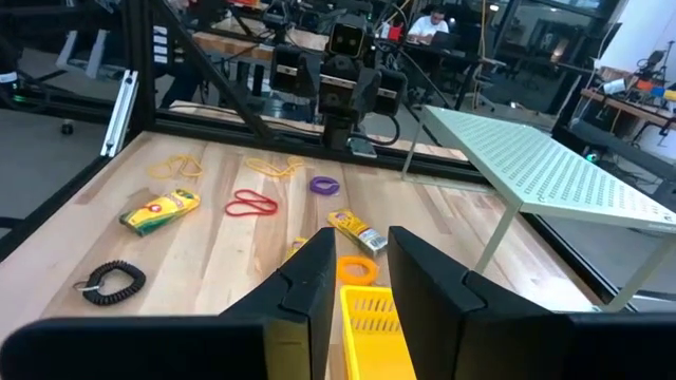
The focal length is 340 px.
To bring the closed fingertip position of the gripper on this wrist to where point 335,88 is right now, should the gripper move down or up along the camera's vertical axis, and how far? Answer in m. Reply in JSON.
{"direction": "up", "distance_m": 0.163}

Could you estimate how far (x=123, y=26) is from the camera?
545 mm

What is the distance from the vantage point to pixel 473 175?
74.8 cm

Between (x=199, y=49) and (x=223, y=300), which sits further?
(x=199, y=49)

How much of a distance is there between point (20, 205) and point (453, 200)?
0.656m

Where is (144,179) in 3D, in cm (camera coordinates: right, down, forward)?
(-28.2, -1.5, 49.6)

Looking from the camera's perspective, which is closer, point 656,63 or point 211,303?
point 211,303

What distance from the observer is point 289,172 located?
24.07 inches

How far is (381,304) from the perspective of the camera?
1.110 ft

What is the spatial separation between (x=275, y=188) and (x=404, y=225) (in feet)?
0.705

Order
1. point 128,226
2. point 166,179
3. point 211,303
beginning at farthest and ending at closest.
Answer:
point 166,179, point 128,226, point 211,303

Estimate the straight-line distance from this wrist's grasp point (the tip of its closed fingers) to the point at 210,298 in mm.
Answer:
291

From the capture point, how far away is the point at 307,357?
0.183ft

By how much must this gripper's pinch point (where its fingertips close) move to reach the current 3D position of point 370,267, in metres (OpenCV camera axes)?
(0.030, 0.079, 0.324)

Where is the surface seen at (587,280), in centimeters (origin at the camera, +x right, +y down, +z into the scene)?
(37.9, 13.7, 51.4)

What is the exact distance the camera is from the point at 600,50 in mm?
3507

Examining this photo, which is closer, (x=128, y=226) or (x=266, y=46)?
(x=128, y=226)

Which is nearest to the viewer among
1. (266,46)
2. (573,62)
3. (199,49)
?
(199,49)

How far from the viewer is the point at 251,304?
0.201 feet

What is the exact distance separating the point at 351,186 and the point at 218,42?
1.336 m

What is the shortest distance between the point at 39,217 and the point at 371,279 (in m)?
0.388

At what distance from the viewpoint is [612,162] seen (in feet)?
10.785

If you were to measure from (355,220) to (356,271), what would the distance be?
89 millimetres

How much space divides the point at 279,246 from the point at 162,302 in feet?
0.487

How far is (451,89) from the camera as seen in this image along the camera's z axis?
12.813 feet

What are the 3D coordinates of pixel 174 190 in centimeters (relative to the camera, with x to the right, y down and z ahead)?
(-21.8, 0.1, 45.7)

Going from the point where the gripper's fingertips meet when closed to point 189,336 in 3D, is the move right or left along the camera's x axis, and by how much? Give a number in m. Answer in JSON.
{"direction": "left", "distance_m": 0.025}
